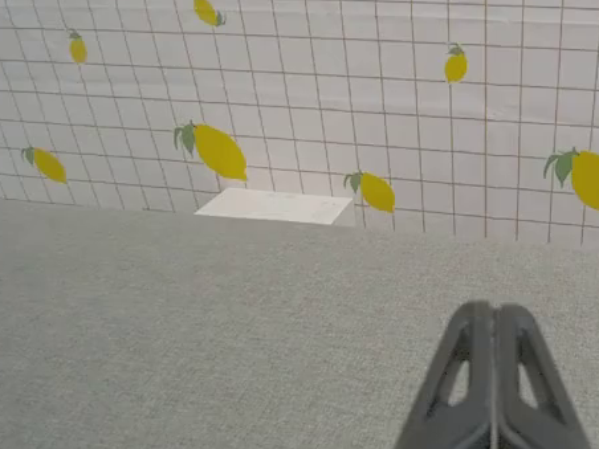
Which one is deeper in the image, the spot at pixel 559,24 or the spot at pixel 370,109?
(a) the spot at pixel 370,109
(b) the spot at pixel 559,24
(a)

Tell me the distance between the spot at pixel 370,109 and the spot at pixel 553,141.
(a) 0.27 metres
(b) 0.08 metres
(c) 0.15 metres
(a)

Tell me the distance from the camera to the spot at pixel 211,184.
(a) 1.14 metres
(b) 0.59 metres
(c) 2.20 metres
(d) 0.31 metres
(a)

